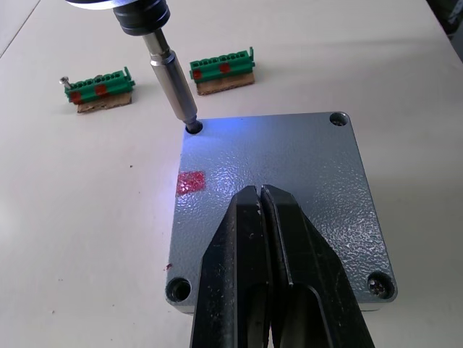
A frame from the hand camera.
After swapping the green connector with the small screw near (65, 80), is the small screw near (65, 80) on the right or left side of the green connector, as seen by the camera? right
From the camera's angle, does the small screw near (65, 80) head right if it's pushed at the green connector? yes
